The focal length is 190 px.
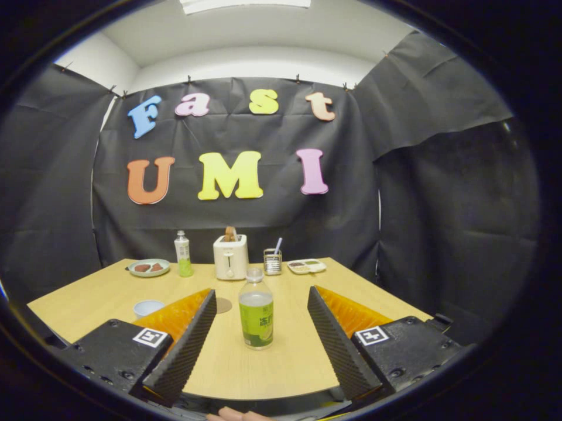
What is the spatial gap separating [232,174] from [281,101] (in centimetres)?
67.4

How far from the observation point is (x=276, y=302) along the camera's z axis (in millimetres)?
485

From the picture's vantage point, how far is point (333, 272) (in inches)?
27.53

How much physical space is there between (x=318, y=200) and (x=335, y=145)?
16.35 inches

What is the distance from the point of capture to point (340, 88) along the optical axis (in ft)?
3.690

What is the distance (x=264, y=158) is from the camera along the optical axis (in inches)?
39.17

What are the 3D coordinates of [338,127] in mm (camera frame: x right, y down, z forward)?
(377, -610, 1061)

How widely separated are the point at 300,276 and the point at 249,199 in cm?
50.8

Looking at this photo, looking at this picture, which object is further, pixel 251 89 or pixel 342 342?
pixel 251 89

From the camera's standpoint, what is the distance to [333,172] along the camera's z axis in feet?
3.470

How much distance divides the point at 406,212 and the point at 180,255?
43.72 inches

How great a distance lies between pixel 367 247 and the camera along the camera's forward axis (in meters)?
1.054

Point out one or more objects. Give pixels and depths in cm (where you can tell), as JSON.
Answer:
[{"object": "mesh holder", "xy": [272, 261]}, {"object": "small white cup", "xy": [147, 307]}, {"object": "white toaster", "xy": [230, 255], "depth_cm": 64.2}, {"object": "wooden table", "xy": [288, 362]}, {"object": "small tray", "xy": [307, 265], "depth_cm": 75.7}, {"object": "round brown coaster", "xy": [223, 304], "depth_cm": 45.9}]

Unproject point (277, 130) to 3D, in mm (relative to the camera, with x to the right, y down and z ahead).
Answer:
(-13, -549, 1029)

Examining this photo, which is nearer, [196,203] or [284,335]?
[284,335]

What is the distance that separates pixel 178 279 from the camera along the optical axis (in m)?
0.603

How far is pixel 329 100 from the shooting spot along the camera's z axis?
1.093 meters

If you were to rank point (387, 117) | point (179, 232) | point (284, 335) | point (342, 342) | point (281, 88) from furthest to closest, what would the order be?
point (281, 88)
point (387, 117)
point (179, 232)
point (284, 335)
point (342, 342)
